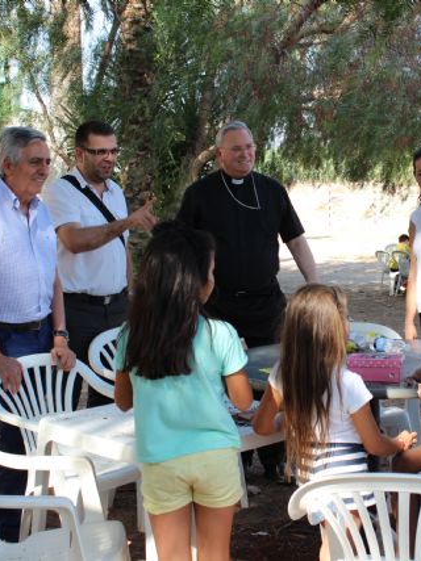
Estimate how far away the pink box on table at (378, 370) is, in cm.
349.0
